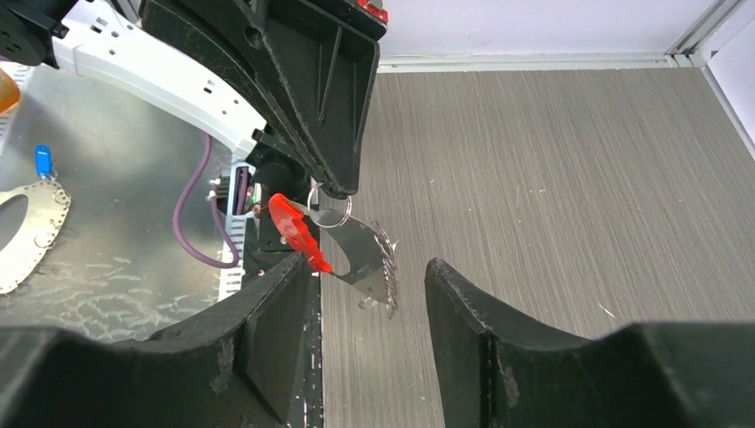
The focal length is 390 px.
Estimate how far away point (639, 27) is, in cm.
72.4
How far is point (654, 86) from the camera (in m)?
0.678
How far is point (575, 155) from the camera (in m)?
0.606
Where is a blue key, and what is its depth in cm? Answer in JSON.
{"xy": [43, 152], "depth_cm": 53.3}
